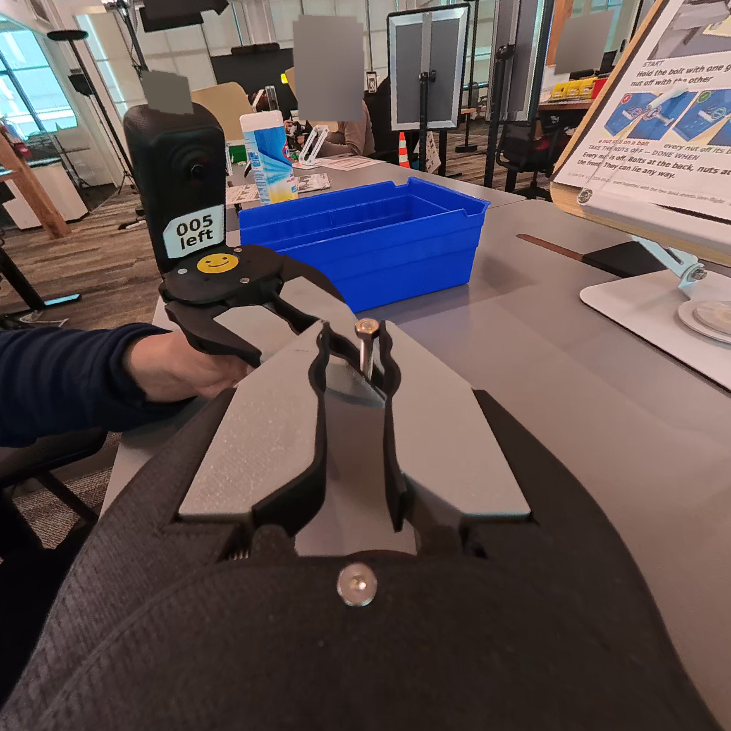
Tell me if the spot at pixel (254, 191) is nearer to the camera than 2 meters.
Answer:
yes
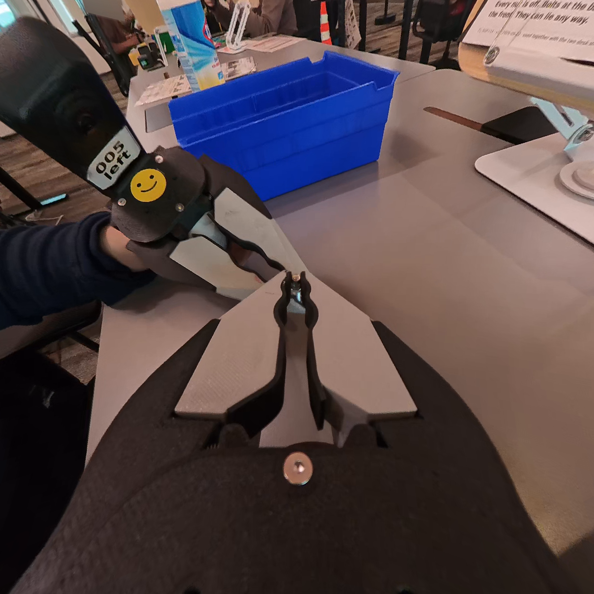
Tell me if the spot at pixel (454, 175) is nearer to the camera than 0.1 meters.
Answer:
no
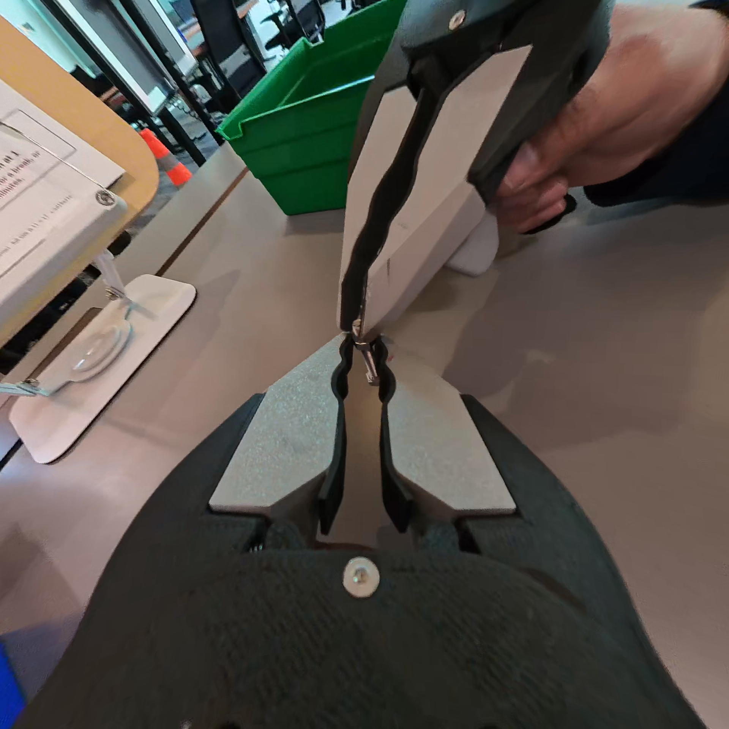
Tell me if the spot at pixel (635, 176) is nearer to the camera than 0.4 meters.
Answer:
yes
